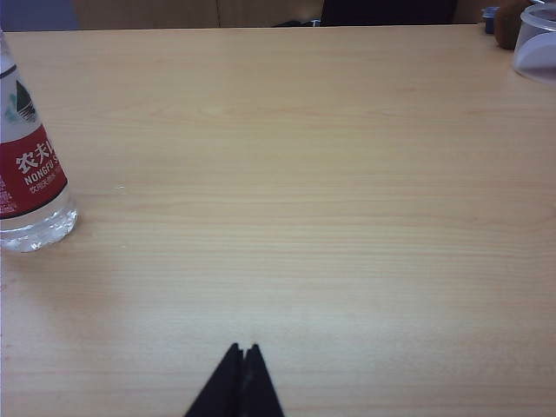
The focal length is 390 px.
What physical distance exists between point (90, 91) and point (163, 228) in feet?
1.140

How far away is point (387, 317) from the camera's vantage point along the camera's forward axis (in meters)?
0.246

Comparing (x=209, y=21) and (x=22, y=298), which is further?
(x=209, y=21)

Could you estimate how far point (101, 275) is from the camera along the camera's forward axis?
0.910 feet

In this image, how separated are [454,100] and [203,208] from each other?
1.195ft

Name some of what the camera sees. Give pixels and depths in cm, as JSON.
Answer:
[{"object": "white container", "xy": [538, 45], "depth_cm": 55.1}]

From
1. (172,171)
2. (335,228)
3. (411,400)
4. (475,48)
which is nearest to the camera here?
(411,400)

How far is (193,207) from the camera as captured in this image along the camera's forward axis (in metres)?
0.340

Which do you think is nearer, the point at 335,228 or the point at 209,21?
the point at 335,228

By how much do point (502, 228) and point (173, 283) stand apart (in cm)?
25.3

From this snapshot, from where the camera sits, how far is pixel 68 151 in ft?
1.382

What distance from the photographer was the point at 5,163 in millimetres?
254

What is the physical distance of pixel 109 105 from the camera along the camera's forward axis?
51.7 centimetres

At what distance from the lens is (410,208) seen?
1.096 ft

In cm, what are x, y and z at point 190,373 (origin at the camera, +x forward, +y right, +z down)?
(21.8, -5.1, 9.1)

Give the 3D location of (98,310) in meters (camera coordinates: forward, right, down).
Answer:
(0.253, -0.117, 0.066)

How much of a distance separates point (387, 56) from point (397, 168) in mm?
351

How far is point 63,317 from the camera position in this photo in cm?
24.9
